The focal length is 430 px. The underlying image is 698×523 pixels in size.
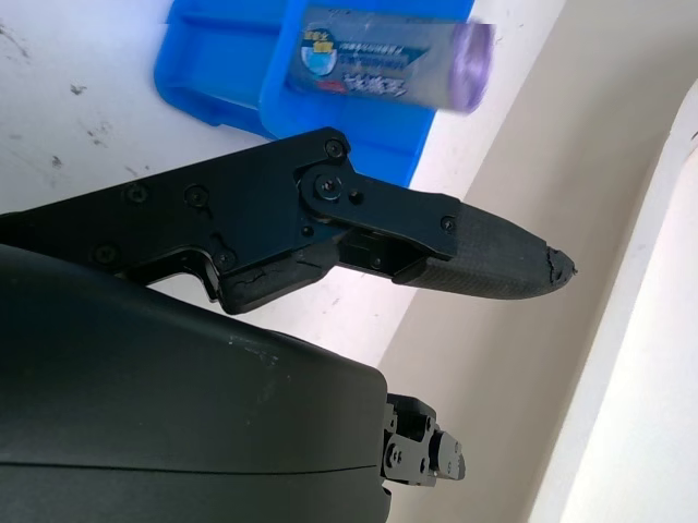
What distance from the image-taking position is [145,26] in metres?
0.184

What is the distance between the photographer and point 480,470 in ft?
2.290

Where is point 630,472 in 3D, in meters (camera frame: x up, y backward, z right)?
(-0.326, -0.660, 0.424)

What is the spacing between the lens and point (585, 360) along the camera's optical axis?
0.551m

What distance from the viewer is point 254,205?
0.083m

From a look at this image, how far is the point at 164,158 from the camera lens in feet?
0.710

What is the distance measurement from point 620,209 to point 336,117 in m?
0.729

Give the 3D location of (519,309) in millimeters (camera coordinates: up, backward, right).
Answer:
(-84, -762, 288)

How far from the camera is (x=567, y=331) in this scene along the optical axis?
0.740 meters

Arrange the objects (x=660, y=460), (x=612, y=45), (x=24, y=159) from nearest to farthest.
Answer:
(x=24, y=159) → (x=660, y=460) → (x=612, y=45)

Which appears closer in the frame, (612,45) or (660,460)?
(660,460)

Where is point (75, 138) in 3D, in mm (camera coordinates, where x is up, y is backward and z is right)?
(52, -178, -118)

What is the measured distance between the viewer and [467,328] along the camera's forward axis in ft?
2.494

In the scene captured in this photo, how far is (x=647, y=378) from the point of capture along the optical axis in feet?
2.289

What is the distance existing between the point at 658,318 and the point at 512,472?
0.356 m

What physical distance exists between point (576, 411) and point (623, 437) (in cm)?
20.7

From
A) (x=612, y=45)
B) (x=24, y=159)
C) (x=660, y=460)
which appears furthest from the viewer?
(x=612, y=45)

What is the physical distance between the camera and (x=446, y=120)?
0.508 metres

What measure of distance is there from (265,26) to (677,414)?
2.681 ft

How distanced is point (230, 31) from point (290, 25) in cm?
3.2

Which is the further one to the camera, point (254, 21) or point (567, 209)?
point (567, 209)

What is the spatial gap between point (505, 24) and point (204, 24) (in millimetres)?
506
